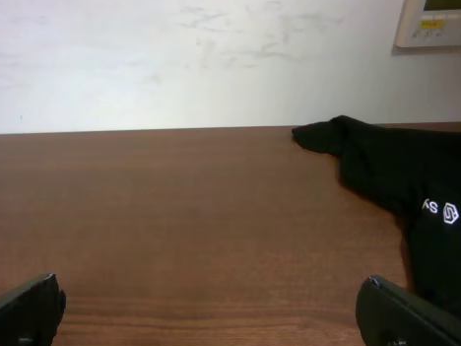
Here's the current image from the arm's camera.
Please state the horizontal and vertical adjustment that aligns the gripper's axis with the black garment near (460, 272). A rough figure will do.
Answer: Right 22cm, down 13cm.
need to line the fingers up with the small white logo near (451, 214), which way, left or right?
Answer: Right.
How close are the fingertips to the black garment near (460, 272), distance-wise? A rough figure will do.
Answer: 30cm.
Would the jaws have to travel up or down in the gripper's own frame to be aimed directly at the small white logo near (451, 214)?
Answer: Down.
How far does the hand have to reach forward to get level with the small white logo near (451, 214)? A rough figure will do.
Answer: 22cm.
